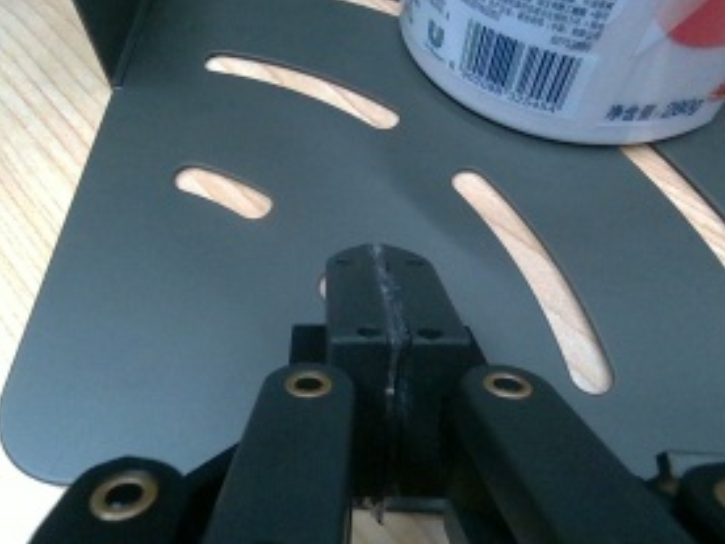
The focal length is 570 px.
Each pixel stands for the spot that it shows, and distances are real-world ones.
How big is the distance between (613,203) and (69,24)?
15.8cm

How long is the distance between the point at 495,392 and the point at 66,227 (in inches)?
4.05

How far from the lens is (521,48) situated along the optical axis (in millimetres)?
121

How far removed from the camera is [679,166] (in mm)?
138

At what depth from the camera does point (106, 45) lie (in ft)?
0.460

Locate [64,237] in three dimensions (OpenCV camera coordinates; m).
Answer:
(-0.067, -0.008, 0.124)

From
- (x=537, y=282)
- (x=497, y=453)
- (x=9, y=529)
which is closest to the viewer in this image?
(x=497, y=453)

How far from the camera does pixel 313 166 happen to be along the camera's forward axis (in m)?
0.136

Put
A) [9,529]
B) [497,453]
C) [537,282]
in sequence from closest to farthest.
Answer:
[497,453]
[9,529]
[537,282]

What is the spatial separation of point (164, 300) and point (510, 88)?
0.089 metres

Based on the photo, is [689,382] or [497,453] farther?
[689,382]

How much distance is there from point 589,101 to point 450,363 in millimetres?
79

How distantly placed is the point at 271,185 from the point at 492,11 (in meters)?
0.060

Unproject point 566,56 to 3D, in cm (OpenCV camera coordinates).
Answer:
(4.1, -4.3, 11.8)

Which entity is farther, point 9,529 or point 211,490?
point 9,529

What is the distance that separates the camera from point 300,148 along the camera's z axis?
0.454 ft

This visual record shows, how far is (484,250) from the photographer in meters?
0.125

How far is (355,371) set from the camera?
7.6 centimetres

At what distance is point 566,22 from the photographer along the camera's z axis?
11.2 cm

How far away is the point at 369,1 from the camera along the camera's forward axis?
169mm

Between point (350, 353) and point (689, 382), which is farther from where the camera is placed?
point (689, 382)

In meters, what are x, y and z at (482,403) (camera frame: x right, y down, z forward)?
(0.014, 0.015, 0.068)
